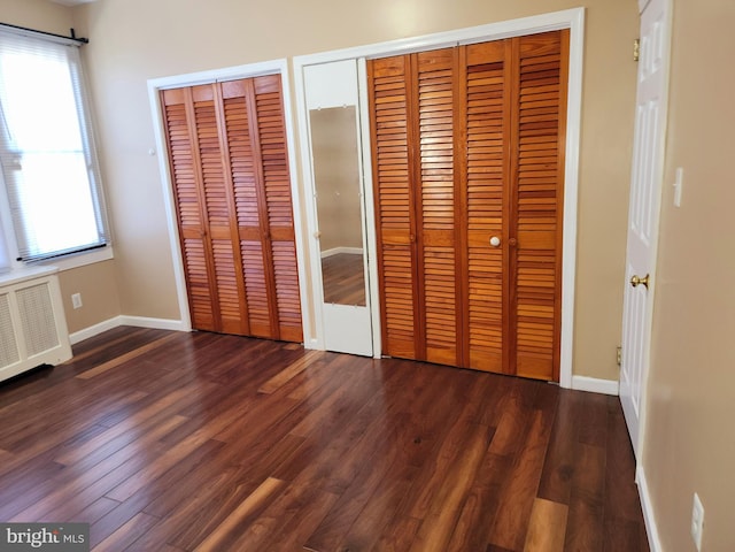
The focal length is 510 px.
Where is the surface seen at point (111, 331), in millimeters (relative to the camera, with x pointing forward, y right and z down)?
(4570, -2303, 502)

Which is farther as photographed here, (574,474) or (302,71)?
(302,71)

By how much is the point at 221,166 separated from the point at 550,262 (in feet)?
8.36

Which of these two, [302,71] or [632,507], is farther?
[302,71]

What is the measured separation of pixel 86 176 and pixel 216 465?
303 centimetres

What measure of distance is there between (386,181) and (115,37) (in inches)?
102

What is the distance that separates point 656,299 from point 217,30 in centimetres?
333

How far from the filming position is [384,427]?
9.00ft

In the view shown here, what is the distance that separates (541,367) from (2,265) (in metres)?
3.86

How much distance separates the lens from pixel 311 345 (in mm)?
3887

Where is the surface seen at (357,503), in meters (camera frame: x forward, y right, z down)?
(2.16, -0.04, 0.97)

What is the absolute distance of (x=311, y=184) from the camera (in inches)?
142

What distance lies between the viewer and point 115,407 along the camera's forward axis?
3146 mm

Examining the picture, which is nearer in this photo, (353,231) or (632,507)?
(632,507)

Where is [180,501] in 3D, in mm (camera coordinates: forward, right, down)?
(2230, -821, 993)

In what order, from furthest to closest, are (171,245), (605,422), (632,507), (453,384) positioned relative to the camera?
(171,245), (453,384), (605,422), (632,507)

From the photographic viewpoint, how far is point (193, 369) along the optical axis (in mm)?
3645

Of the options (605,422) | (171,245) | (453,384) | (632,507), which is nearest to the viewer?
(632,507)

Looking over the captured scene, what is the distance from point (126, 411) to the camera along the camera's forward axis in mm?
3090

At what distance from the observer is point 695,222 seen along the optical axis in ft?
4.81

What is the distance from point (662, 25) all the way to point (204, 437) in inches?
111

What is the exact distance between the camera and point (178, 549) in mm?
1956

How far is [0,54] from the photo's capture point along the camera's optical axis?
12.1 feet
